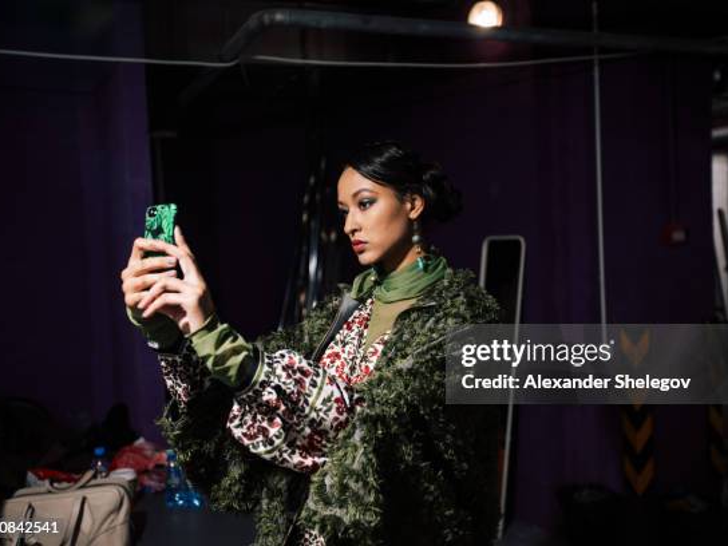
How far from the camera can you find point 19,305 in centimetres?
363

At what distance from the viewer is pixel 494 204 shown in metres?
3.68

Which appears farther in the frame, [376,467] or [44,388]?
[44,388]

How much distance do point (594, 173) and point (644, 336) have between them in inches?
33.9

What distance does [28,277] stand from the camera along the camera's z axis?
3.64 meters

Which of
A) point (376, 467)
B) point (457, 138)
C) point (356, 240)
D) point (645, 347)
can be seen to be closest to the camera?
point (376, 467)

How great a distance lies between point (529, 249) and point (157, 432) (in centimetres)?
211

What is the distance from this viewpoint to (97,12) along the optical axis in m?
3.22

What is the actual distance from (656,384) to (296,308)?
2416 mm

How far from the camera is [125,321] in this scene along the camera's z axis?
3324mm

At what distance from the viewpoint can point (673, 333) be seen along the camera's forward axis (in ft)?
11.0

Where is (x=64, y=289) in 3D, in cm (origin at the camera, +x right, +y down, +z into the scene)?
(-170, 10, 374)

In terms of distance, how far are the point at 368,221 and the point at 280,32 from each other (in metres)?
2.78

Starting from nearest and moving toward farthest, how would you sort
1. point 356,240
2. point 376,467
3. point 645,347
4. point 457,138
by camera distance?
point 376,467 < point 356,240 < point 645,347 < point 457,138

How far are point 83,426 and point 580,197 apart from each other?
3.04m

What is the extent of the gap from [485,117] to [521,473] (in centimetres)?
201

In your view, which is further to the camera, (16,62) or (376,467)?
(16,62)

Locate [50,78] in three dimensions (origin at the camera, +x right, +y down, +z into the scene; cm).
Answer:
(-175, -109, 367)

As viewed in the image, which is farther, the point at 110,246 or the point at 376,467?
the point at 110,246

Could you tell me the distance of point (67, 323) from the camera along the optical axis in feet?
12.3

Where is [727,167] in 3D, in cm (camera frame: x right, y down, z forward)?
(330, -95, 590)

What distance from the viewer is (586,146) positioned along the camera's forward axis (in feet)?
10.8

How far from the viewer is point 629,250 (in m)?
3.37
